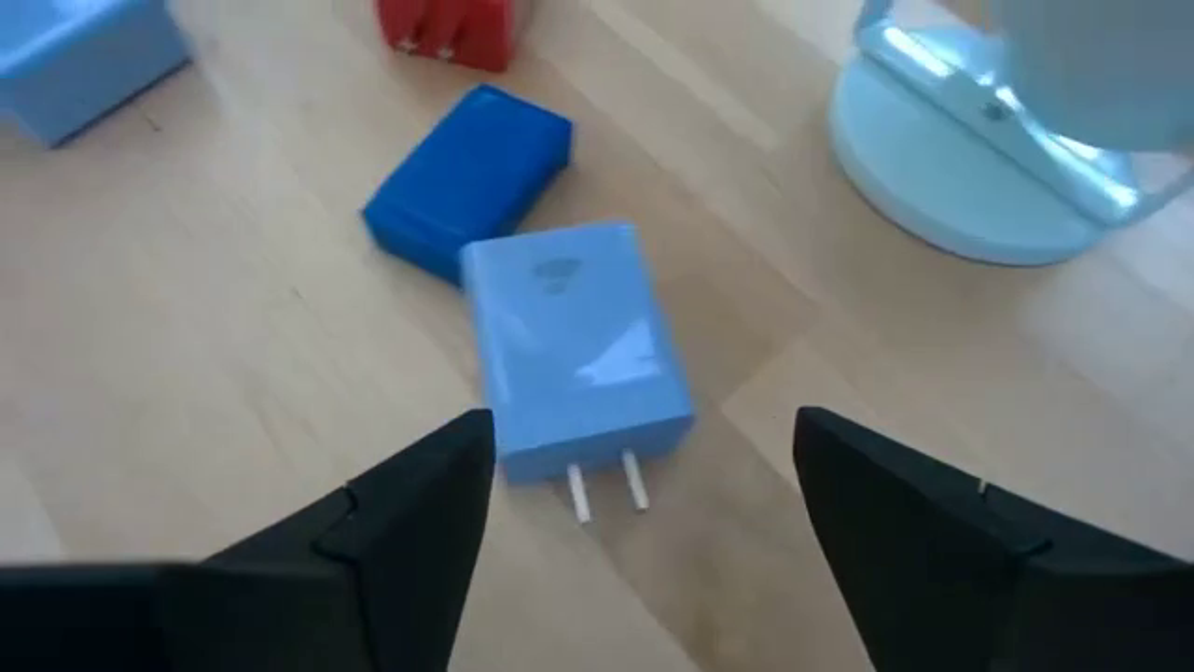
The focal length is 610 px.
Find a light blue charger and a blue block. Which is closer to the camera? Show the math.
Light blue charger: at (568, 355), depth ≈ 13.7 cm
Blue block: at (467, 168), depth ≈ 17.4 cm
Depths: 13.7 < 17.4
Closer: light blue charger
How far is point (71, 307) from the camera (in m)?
0.162
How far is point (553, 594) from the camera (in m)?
0.138
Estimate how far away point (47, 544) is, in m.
0.135
